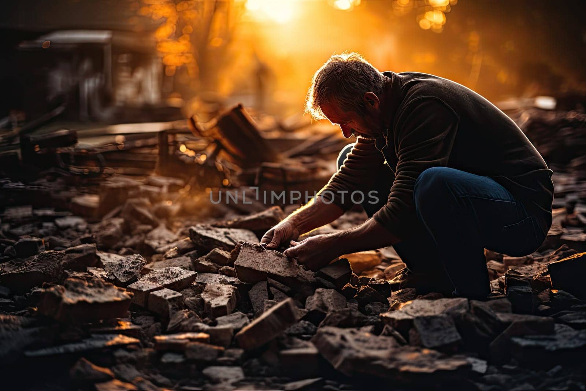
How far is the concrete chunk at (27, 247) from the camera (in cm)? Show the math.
Opposite edges: (14, 250), (44, 243)
True span ≈ 24.6 cm
Apparent span = √((44 - 14)² + (250 - 243)²) = 31 px
Focal length ≈ 440 px
Distance = focal length × true span / apparent span = 440 × 24.6 / 31 = 349.2 cm
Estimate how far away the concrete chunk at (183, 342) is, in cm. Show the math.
Opposite edges: (154, 345), (209, 339)
True span ≈ 27.1 cm
Apparent span = √((209 - 154)² + (345 - 339)²) = 55 px
Distance = focal length × true span / apparent span = 440 × 27.1 / 55 = 216.8 cm
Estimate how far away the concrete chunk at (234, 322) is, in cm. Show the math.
Opposite edges: (216, 326), (247, 316)
True span ≈ 17.2 cm
Apparent span = √((247 - 216)² + (326 - 316)²) = 33 px
Distance = focal length × true span / apparent span = 440 × 17.2 / 33 = 229.3 cm
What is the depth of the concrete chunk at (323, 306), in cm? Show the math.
Opposite edges: (304, 306), (347, 306)
True span ≈ 23.7 cm
Apparent span = 347 - 304 = 43 px
Distance = focal length × true span / apparent span = 440 × 23.7 / 43 = 242.5 cm
